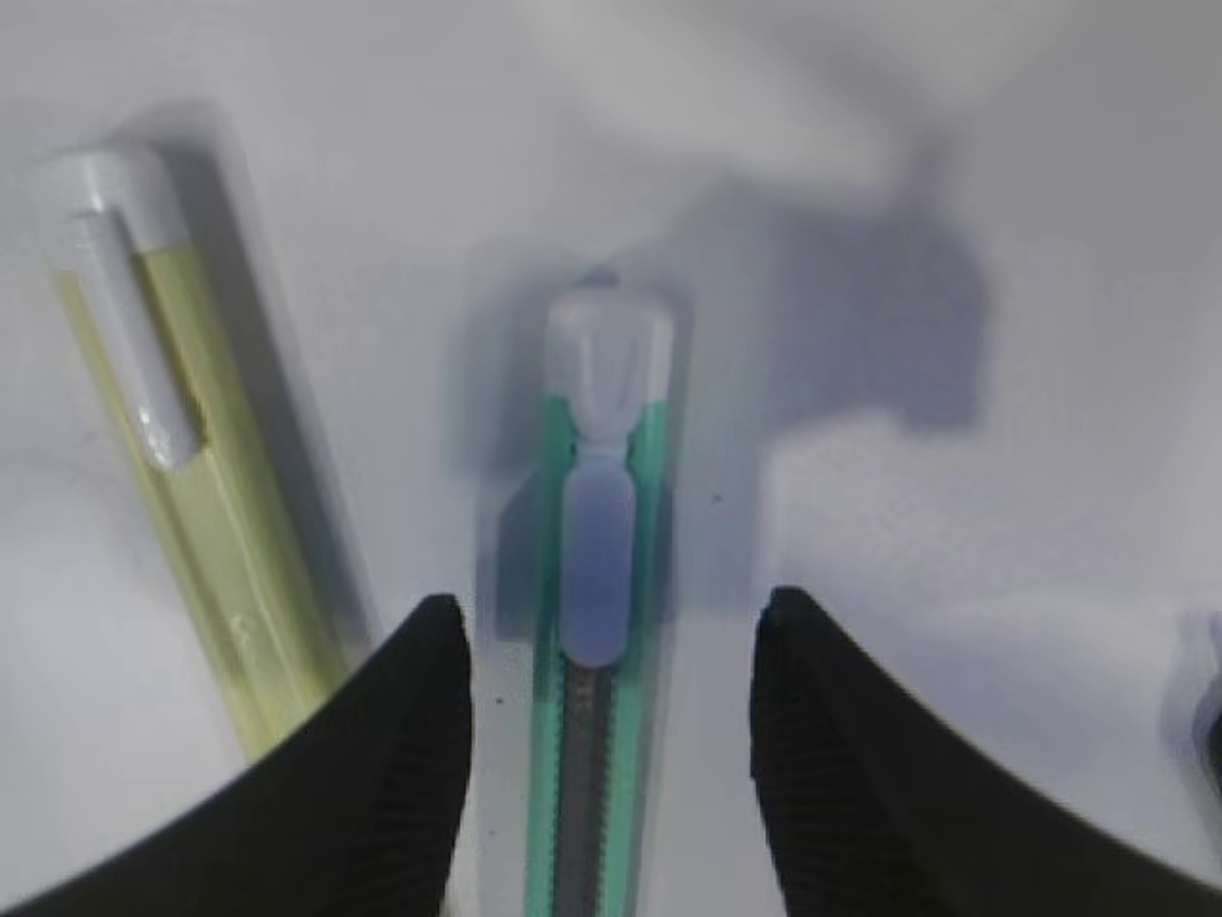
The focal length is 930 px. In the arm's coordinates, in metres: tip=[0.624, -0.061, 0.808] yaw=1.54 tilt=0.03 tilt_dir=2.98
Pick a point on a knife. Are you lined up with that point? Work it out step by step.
Knife: at (608, 631)
Spot straight below the gripper: (606, 619)
Gap right in the picture ≈ 0.000 m
Gap up in the picture ≈ -0.001 m
Picture right, in the arm's axes = (cos(yaw), sin(yaw)) = (cos(1.54), sin(1.54)) = (0.031, 1.000)
Picture up, in the arm's axes = (-sin(yaw), cos(yaw)) = (-1.000, 0.031)
Move = gap right × picture right + gap up × picture up = 0.000 × (0.031, 1.000) + (-0.001) × (-1.000, 0.031) = (0.001, 0.000) m
Target = tip + move = (0.624, -0.061) + (0.001, 0.000) = (0.625, -0.061) m
Length of the move = √(0.001² + 0.000²) = 0.001 m
Lined up (within 0.02 m)? 0.001 < 0.02, so yes
